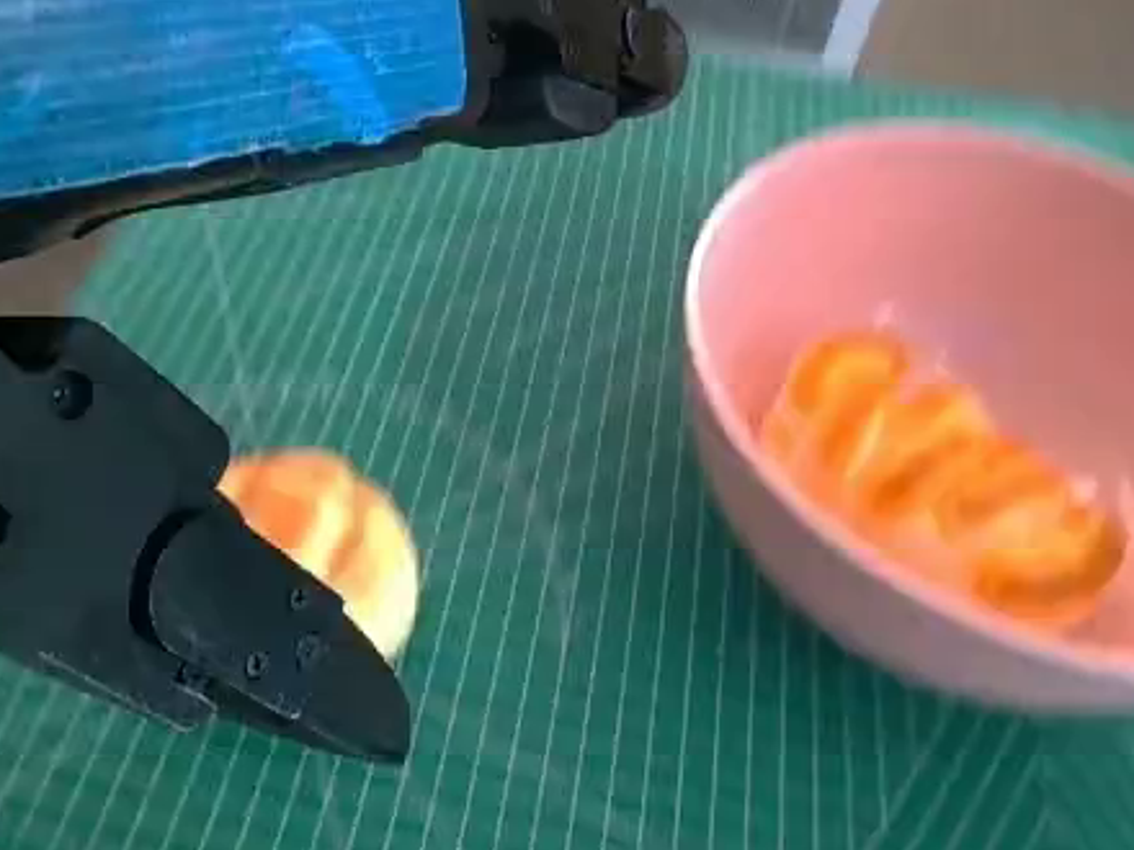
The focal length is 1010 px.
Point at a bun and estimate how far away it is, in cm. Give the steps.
Location: (328, 544)
Opposite edges: (263, 453), (416, 606)
Size in pixels = √((416 − 263)² + (606 − 453)²) = 216 px
True size ≈ 6.5 cm
Distance = focal length × true size / size in pixels = 1010 × 6.5 / 216 = 30.4 cm
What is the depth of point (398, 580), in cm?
29.8
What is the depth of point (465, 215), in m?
0.438
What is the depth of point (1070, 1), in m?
1.942
